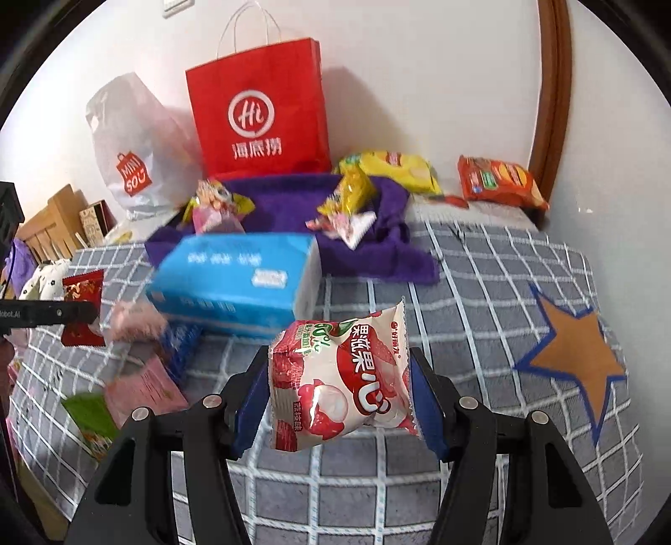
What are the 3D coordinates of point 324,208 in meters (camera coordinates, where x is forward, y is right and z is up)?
(0.365, -0.024, 0.112)

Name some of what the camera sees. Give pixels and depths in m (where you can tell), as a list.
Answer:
- blue tissue pack (235,281): 0.190 m
- white Miniso bag (134,147)
- red paper bag (260,122): 0.345 m
- white-and-red lychee jelly bag (342,377): 0.094 m
- orange star (575,356)

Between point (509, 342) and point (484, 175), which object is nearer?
point (509, 342)

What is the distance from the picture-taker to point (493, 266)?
27.3cm

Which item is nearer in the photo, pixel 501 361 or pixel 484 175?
pixel 501 361

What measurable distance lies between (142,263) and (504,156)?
72.1 cm

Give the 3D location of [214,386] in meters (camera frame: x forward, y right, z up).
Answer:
(0.183, -0.104, -0.084)

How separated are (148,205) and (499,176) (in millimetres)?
712

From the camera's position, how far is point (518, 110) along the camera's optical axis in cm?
35.5

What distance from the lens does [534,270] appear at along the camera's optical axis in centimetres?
26.7

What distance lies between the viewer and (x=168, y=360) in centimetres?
18.5

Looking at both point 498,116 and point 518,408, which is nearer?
point 518,408

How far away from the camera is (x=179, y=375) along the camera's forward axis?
18.4 centimetres

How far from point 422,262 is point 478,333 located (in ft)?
0.298

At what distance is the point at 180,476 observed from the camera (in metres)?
0.123

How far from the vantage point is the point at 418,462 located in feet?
0.447

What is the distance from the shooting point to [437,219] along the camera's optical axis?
0.352m

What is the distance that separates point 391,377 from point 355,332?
0.078 feet
